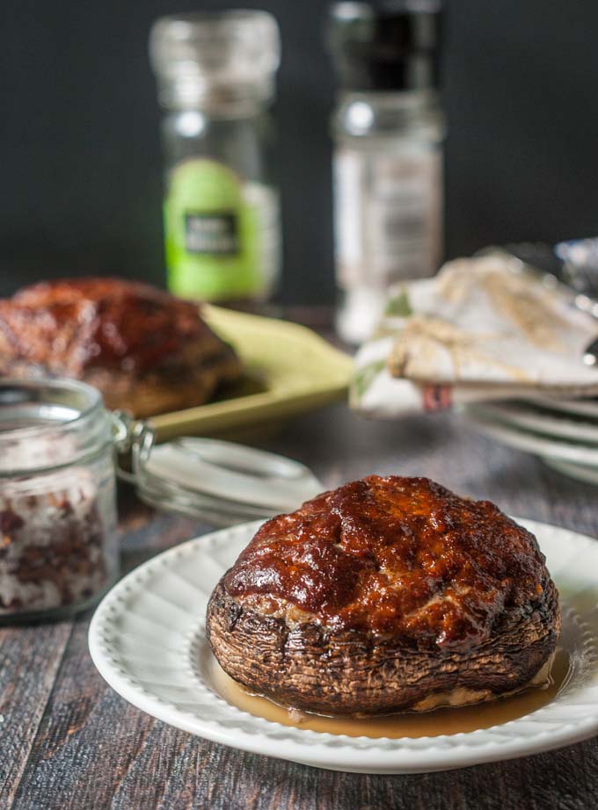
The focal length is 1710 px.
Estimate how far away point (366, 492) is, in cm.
54.6
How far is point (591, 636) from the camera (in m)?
0.540
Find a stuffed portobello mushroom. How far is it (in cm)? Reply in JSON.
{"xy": [386, 602], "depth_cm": 50.1}
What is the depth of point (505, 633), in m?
0.504
